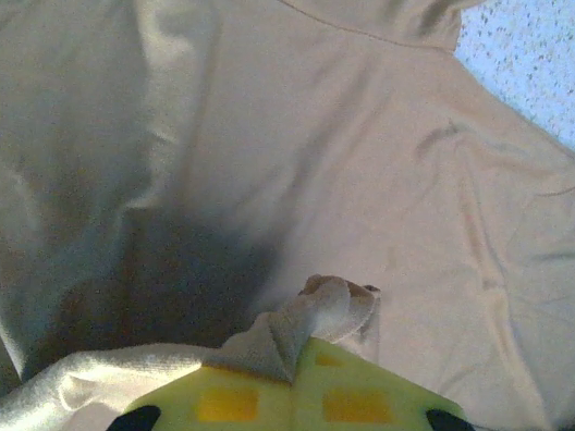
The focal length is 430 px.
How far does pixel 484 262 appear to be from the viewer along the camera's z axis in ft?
0.948

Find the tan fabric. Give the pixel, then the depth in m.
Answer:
(314, 321), 0.090 m

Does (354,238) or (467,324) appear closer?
(354,238)

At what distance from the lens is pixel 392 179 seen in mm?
235

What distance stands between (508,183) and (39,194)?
10.52 inches

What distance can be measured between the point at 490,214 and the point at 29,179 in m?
0.261

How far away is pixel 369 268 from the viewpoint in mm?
246

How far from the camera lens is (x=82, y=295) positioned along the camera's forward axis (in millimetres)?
180

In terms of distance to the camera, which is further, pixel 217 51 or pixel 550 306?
pixel 550 306

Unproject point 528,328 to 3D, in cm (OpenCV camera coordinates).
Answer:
(19.1, 8.9, 33.5)

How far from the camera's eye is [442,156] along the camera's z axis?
0.246 m

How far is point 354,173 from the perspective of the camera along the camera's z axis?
223 mm

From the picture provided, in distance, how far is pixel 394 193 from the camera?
0.238 m

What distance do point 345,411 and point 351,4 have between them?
0.598ft

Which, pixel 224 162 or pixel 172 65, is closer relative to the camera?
pixel 172 65

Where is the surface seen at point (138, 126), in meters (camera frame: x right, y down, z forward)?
(-0.060, -0.036, 0.171)

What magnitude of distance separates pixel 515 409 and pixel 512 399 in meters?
0.015

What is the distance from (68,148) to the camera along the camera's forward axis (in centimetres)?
16.2
